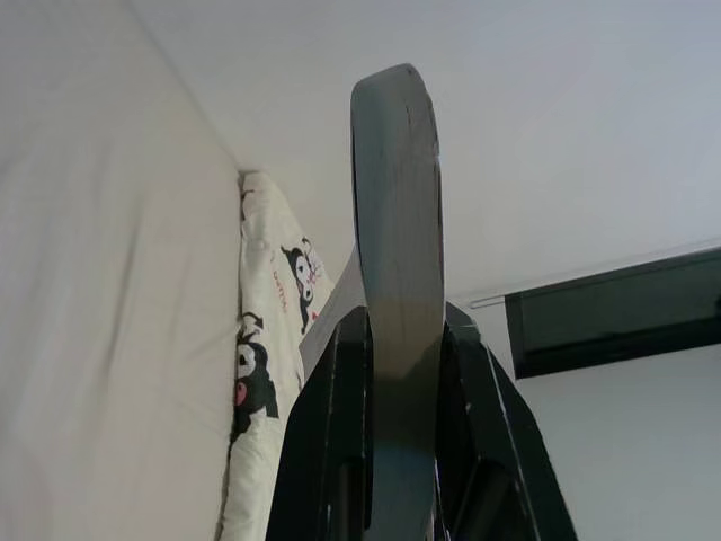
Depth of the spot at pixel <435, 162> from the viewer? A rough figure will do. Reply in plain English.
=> 9 centimeters or so.
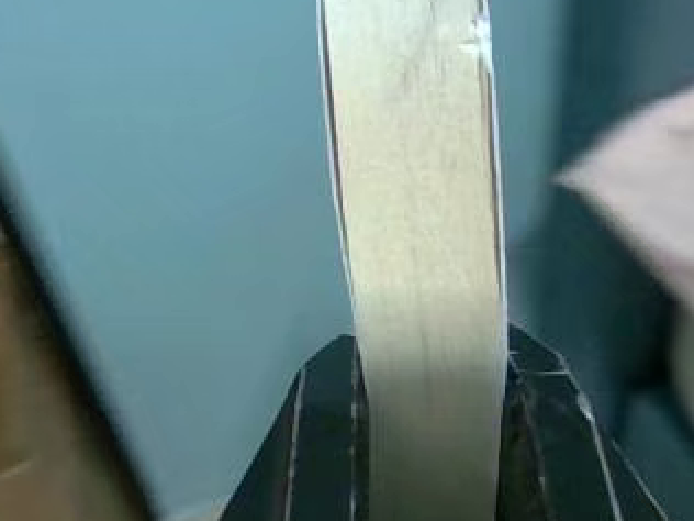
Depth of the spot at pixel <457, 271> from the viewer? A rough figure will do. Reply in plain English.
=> 8 centimeters or so.
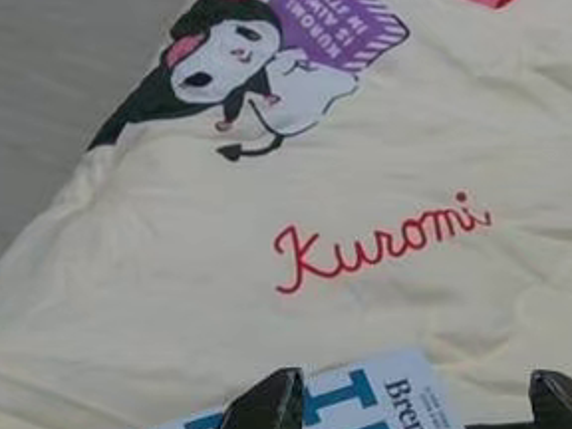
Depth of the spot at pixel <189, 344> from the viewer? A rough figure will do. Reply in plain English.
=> 44 centimeters or so.
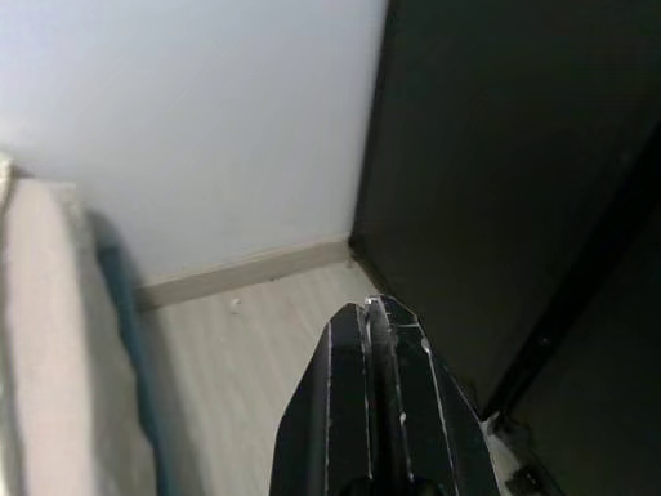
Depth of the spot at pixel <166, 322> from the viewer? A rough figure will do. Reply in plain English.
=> 106 centimeters or so.
